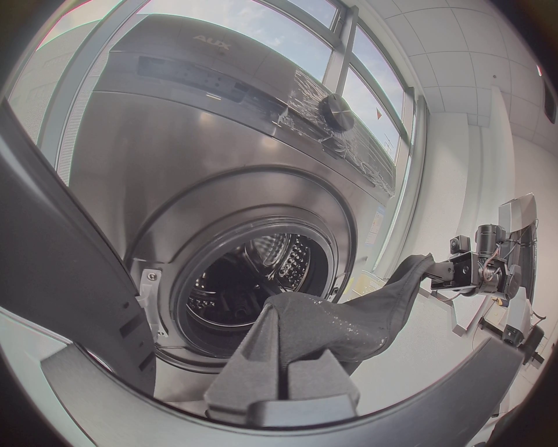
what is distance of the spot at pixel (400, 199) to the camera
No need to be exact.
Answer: around 163 cm
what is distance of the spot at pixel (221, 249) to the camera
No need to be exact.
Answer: around 17 cm
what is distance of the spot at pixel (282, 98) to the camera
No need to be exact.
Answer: around 14 cm
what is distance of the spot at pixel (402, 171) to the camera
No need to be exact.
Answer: around 159 cm
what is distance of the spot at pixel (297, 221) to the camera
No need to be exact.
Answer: around 22 cm
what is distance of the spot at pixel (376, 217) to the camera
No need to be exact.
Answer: around 33 cm
